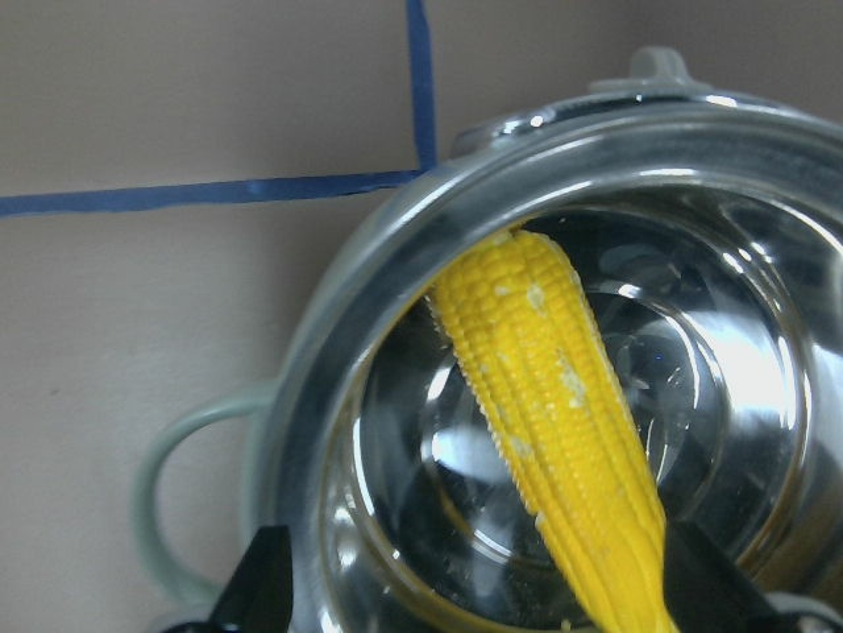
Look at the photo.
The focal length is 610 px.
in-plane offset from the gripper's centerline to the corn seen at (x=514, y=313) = right 1 in, then up 2 in
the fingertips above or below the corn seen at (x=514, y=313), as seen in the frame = below
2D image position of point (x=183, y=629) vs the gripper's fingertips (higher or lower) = lower
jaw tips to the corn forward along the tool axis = 3 in
